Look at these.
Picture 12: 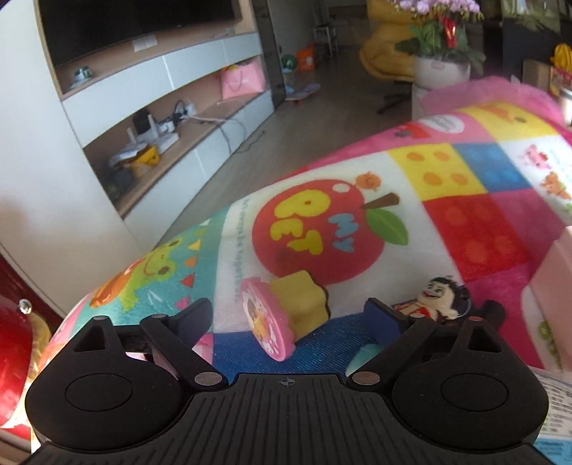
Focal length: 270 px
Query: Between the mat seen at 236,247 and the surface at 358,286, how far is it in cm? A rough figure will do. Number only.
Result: 11
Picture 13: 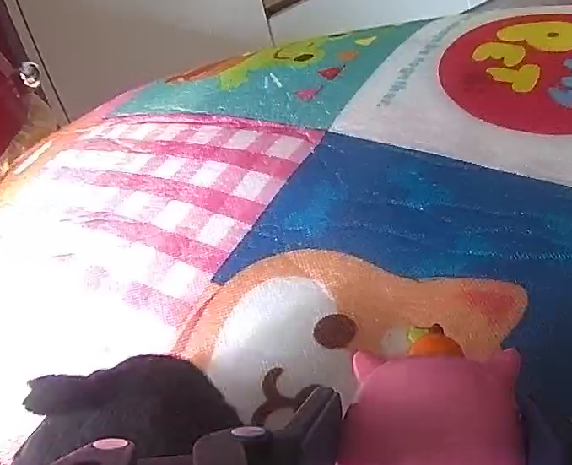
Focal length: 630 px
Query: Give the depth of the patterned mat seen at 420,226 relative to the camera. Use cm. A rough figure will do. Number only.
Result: 27
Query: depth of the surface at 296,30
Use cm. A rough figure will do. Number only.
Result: 123
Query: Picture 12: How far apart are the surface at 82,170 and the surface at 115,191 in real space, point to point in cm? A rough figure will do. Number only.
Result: 23
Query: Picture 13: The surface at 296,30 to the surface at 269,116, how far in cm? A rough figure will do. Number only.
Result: 94
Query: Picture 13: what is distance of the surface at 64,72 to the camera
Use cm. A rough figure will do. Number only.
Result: 101
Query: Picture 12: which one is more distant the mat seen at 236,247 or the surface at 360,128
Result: surface at 360,128
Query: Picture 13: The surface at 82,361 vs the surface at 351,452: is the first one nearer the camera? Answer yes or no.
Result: no
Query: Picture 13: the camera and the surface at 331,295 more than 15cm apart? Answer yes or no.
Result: yes
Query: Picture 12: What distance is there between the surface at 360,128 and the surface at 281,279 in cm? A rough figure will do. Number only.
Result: 170
